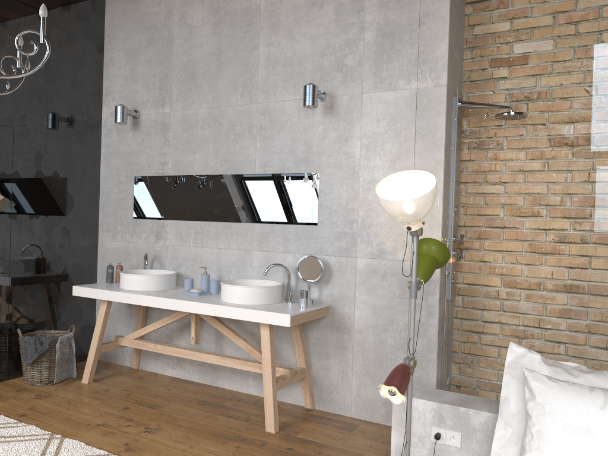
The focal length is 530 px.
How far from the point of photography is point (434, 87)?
2.74 m

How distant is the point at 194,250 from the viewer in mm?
4326

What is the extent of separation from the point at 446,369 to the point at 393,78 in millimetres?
1909

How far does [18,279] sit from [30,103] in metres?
1.43

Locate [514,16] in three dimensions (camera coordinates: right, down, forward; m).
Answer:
(1.02, -1.02, 2.55)

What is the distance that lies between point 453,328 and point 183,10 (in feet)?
11.1

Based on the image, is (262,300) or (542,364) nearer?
(542,364)

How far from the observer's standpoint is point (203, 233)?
4.28 metres

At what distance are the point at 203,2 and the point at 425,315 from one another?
313 cm

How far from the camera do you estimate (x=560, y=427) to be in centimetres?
191

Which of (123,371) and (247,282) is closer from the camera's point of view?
(247,282)

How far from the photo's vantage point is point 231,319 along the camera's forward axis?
4.13 m

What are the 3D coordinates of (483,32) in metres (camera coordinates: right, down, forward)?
(0.89, -0.97, 2.62)

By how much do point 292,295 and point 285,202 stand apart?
2.31ft

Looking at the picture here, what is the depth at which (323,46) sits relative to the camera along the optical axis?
12.4 ft

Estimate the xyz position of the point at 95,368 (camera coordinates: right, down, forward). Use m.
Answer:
(-1.66, 1.12, 4.19)

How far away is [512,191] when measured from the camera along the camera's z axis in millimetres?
2549

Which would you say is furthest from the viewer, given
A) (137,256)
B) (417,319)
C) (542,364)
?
(137,256)

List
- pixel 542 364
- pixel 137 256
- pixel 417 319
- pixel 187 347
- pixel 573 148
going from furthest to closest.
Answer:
1. pixel 137 256
2. pixel 187 347
3. pixel 417 319
4. pixel 573 148
5. pixel 542 364

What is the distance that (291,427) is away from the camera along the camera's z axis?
3.42 m

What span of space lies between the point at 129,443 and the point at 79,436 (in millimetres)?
338

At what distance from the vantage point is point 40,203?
437 centimetres
